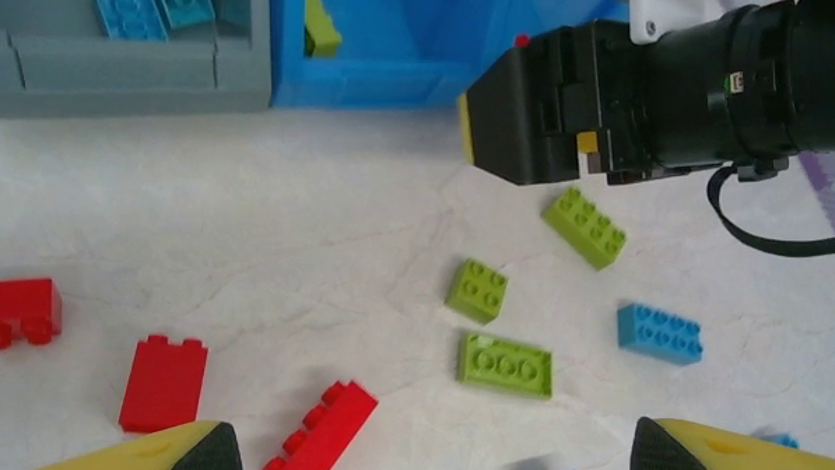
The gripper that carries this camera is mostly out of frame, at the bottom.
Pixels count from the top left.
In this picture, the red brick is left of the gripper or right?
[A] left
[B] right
[A]
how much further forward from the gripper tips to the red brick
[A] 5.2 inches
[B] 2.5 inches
[A]
